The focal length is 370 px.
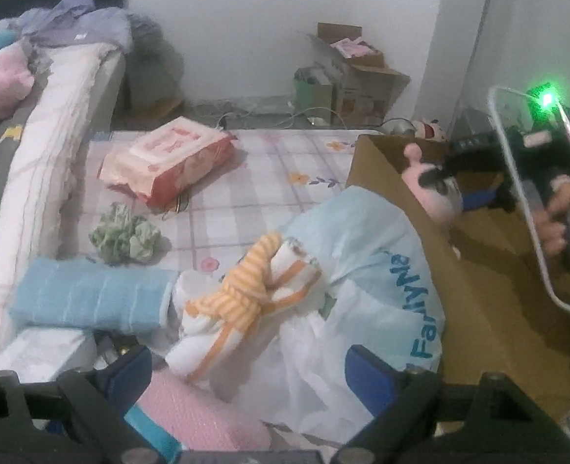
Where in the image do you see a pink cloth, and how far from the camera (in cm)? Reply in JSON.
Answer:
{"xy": [196, 417], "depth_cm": 20.2}

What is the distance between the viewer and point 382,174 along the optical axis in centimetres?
39.8

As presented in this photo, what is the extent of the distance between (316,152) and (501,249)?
0.35 metres

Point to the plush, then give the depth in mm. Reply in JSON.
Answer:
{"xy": [434, 205], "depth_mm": 382}

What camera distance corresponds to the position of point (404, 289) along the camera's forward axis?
0.27m

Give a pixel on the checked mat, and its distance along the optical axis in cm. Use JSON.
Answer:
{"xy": [270, 166], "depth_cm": 57.9}

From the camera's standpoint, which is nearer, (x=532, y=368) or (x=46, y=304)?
(x=46, y=304)

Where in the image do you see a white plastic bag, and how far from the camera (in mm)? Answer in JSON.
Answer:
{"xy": [368, 284], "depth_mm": 268}

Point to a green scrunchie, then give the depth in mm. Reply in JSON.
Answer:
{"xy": [125, 235], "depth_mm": 381}

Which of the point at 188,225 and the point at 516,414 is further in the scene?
the point at 188,225

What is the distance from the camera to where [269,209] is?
49.5 cm

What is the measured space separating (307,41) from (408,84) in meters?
0.63

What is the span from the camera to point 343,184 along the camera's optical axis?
562mm

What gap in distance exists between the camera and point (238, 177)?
54.8 cm

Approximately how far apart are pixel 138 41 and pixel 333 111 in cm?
102.6

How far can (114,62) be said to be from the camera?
98.7 cm

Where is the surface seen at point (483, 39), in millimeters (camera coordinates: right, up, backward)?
(973, 942, -1393)

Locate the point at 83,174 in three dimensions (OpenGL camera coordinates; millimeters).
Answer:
(-310, 96, -502)

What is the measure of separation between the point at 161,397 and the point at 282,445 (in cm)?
12.0

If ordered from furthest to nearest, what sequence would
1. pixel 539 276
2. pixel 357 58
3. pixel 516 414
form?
pixel 357 58, pixel 539 276, pixel 516 414

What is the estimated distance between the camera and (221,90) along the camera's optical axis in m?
1.93

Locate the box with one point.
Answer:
(490, 304)

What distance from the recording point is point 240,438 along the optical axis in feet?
0.64
